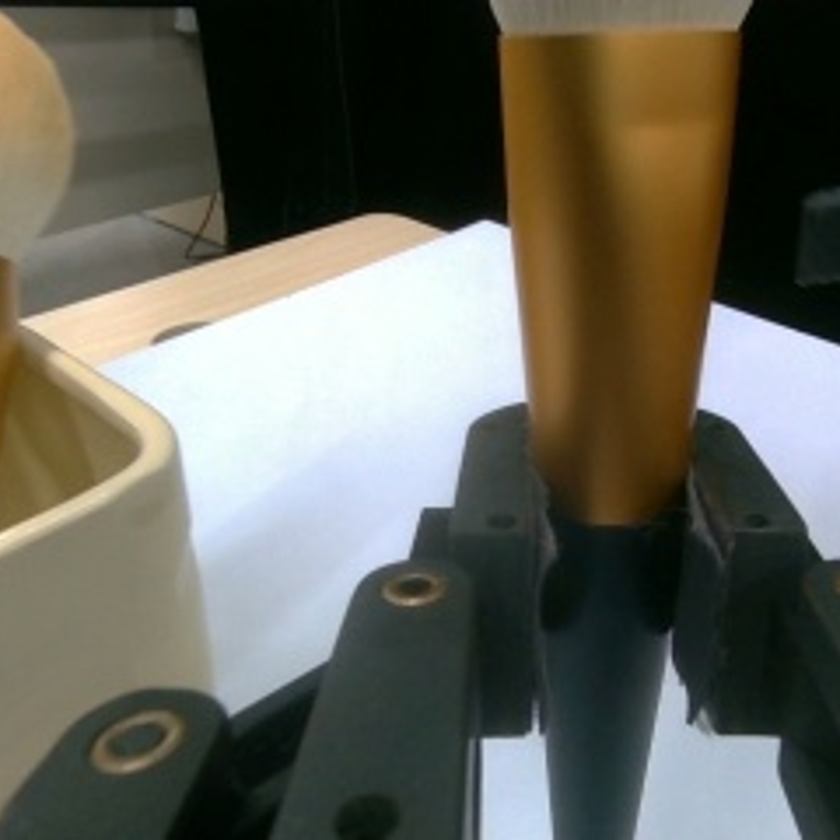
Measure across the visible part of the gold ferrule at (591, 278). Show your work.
Physical size ~ 1.7 cm
Endpoints: (519, 278), (712, 278)
Size in pixels = 712 - 519 = 193 px
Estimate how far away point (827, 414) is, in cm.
41.0
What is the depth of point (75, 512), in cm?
12.6
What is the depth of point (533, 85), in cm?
6.0
